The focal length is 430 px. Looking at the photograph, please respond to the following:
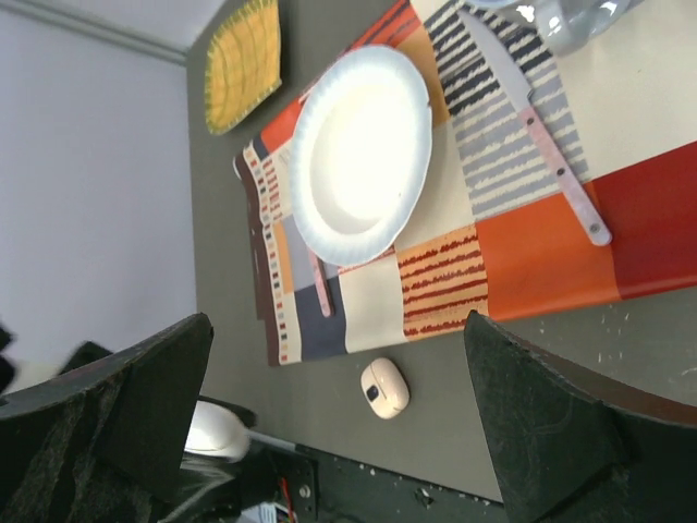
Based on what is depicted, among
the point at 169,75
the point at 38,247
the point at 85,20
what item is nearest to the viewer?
the point at 38,247

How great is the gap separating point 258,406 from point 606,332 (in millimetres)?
483

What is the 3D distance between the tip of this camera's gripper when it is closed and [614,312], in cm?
22.0

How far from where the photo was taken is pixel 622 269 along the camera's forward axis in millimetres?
267

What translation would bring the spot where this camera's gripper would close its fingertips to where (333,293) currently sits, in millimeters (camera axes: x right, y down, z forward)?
(-13, 13, 343)

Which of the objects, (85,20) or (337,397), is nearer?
(337,397)

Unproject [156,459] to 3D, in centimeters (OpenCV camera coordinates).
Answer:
(-4.8, 4.8, 10.5)

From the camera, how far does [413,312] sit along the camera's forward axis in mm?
395

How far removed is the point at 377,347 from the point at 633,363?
0.23 meters

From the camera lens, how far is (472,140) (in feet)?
1.17

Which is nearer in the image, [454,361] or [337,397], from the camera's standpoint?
[454,361]

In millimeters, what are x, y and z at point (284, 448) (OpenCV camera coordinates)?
(-84, 243, 564)

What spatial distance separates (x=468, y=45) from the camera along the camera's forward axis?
0.35 metres

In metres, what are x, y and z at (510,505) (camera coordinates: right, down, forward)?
(0.042, 0.062, 0.109)

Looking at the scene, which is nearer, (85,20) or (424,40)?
(424,40)

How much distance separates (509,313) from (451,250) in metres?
0.08

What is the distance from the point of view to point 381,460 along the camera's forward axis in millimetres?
434

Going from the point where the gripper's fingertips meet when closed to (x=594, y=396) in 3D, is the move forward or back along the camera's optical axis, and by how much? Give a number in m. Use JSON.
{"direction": "back", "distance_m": 0.069}

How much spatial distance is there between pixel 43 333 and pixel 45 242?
0.15 meters

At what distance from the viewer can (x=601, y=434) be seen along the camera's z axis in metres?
0.07

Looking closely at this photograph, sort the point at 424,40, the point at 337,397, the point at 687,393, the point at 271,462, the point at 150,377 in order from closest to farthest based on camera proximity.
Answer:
the point at 150,377
the point at 687,393
the point at 424,40
the point at 337,397
the point at 271,462

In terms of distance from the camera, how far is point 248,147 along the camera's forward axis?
61.2cm

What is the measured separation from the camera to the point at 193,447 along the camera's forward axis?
0.714ft

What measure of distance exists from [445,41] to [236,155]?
371mm

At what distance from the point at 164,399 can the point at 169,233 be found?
30.75 inches

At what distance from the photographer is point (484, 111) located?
347 mm

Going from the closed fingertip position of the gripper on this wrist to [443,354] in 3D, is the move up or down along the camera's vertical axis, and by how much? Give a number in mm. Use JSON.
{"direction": "down", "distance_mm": 59}
